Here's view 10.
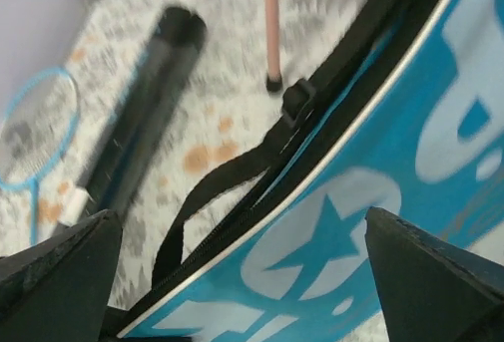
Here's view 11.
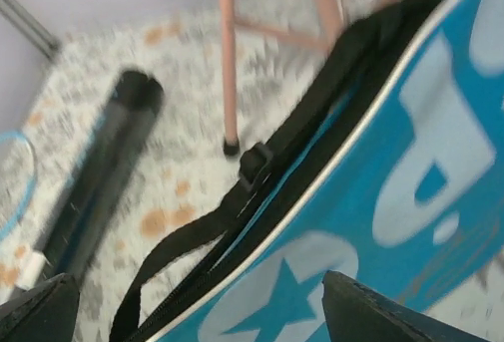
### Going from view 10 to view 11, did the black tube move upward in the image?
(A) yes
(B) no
B

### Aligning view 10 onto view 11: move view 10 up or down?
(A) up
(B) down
B

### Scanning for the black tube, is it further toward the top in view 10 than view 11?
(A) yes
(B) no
A

